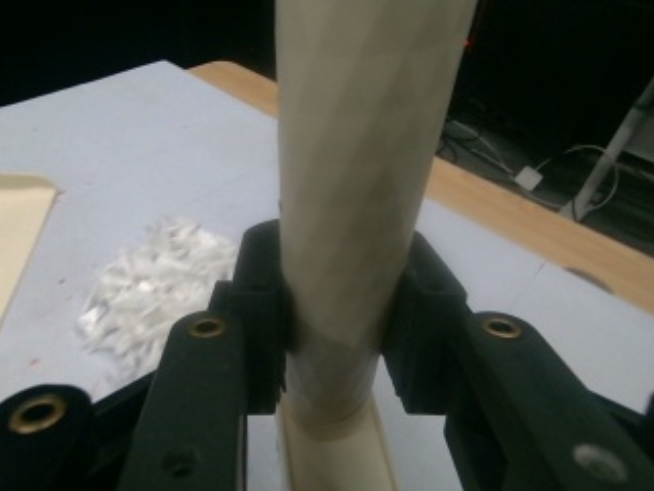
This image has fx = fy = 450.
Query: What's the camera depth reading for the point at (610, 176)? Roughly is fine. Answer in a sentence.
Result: The depth of the point at (610, 176) is 1491 millimetres.
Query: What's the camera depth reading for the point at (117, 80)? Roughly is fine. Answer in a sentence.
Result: The depth of the point at (117, 80) is 524 millimetres.
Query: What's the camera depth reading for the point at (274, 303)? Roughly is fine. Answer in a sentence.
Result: The depth of the point at (274, 303) is 77 millimetres.
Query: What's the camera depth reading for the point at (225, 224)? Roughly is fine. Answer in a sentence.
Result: The depth of the point at (225, 224) is 350 millimetres.
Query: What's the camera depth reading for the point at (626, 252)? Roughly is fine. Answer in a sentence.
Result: The depth of the point at (626, 252) is 402 millimetres.
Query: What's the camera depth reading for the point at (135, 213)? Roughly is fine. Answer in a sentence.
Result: The depth of the point at (135, 213) is 348 millimetres.
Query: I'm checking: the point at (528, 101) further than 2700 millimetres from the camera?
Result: No
